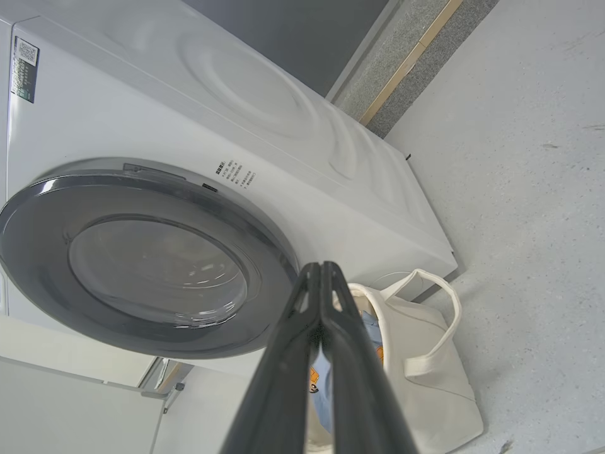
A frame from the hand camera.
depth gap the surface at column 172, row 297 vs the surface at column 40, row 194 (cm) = 27
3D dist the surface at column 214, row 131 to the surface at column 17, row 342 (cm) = 230
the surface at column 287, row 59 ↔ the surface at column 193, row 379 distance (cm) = 186
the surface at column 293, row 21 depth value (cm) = 110
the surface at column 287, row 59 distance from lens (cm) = 118
